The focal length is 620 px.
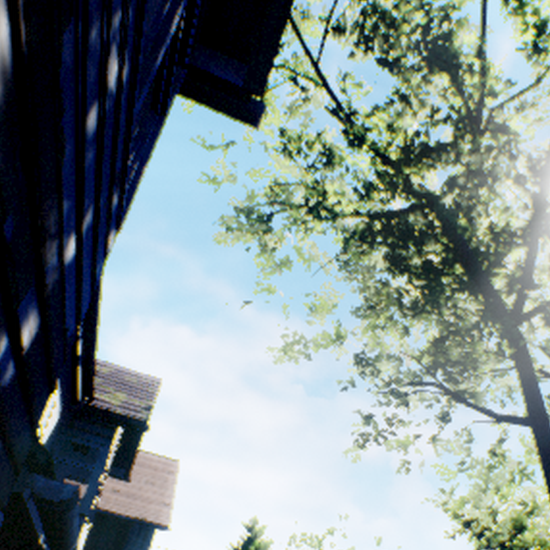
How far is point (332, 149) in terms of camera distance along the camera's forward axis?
1589 centimetres

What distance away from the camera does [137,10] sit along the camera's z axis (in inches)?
112

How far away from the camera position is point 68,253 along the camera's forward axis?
2887 millimetres

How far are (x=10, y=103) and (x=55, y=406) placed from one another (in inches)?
436

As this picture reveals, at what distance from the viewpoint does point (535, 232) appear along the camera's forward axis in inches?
511

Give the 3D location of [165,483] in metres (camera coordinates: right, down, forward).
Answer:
(-5.28, 10.21, 28.93)

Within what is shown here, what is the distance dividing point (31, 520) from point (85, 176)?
2.76 meters

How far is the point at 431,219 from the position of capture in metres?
15.1

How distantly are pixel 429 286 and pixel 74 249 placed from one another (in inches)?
546

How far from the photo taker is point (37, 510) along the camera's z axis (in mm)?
4012

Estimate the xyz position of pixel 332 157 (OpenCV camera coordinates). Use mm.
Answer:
(1540, -2776, 16440)

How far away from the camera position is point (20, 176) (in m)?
1.91

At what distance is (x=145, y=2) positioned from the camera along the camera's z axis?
290 centimetres

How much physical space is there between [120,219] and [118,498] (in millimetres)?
24857

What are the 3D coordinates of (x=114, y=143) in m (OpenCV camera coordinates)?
(-0.75, -0.58, 3.20)

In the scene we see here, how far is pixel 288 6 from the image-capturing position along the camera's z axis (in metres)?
5.75
